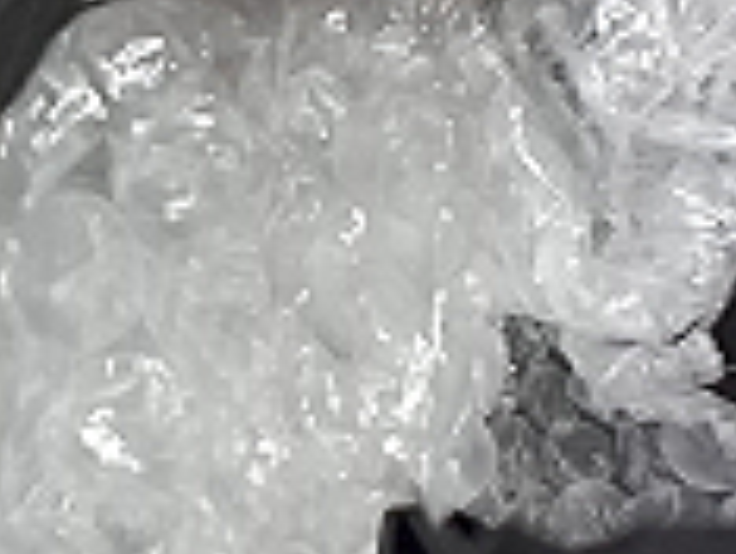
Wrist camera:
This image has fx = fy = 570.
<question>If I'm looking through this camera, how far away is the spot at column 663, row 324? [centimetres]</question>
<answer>21 cm</answer>
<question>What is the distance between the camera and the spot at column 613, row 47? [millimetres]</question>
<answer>186 mm</answer>
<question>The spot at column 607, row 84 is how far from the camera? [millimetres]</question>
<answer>189 mm</answer>
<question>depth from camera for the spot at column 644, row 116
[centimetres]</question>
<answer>19 cm</answer>
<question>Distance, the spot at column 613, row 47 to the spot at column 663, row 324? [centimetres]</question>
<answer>10 cm</answer>
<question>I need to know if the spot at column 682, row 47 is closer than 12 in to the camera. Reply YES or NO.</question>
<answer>YES</answer>
